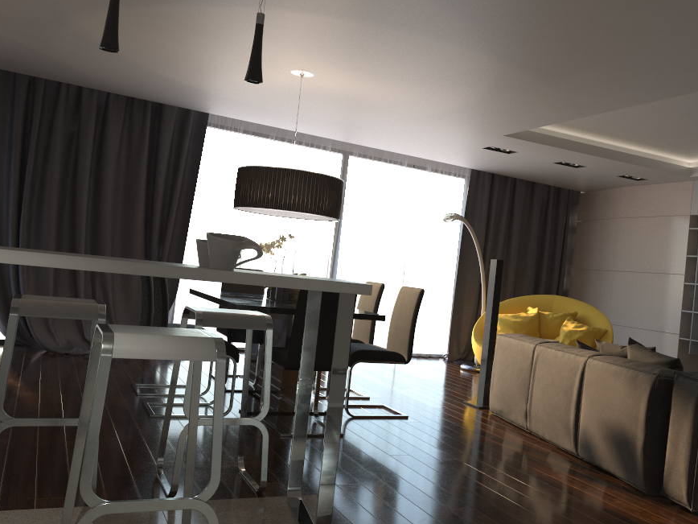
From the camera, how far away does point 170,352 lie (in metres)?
2.09

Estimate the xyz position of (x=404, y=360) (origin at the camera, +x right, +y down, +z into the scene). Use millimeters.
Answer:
(408, 724, 5219)

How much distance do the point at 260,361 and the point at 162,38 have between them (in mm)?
2443

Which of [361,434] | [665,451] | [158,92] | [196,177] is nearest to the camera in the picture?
[665,451]

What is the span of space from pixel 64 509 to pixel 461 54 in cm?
343

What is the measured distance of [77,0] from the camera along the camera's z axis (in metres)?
4.42

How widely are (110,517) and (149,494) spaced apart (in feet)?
1.03

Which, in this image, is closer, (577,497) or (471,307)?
(577,497)

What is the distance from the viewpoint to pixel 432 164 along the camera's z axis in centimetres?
930

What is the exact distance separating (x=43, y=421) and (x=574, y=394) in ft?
10.0

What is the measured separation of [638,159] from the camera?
24.4ft

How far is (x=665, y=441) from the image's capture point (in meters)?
3.70

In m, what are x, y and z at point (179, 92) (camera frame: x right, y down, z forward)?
(-1.53, -1.55, 6.59)

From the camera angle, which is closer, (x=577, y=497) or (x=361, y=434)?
(x=577, y=497)

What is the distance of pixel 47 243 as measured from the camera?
6.90 meters

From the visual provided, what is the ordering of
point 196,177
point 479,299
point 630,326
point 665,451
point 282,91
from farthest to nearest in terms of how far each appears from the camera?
point 479,299 → point 630,326 → point 196,177 → point 282,91 → point 665,451

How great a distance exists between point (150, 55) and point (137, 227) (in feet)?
7.67

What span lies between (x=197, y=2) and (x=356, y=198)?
473cm

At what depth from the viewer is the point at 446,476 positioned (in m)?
3.77

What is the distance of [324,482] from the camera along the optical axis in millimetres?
2611

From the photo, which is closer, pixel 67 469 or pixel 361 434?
pixel 67 469

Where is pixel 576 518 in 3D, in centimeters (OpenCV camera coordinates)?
(106, 120, 325)

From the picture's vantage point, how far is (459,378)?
25.0 ft
